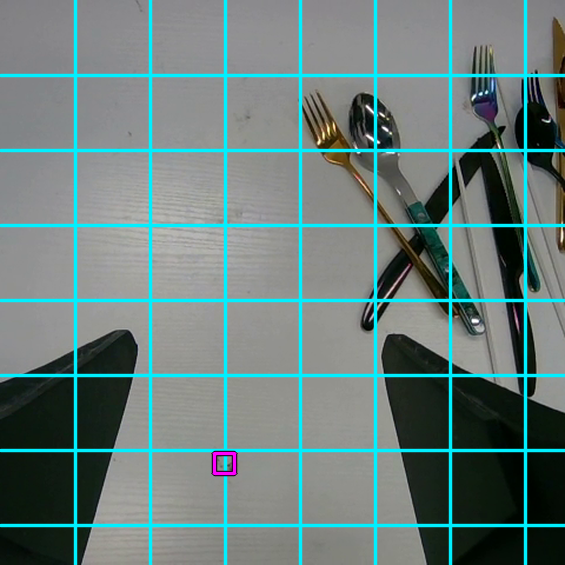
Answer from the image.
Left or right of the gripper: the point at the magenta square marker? left
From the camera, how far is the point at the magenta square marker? 0.334 metres
